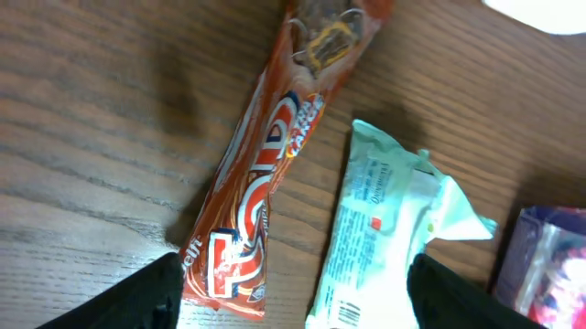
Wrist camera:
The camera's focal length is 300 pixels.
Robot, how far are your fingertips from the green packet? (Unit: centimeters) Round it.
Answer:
7
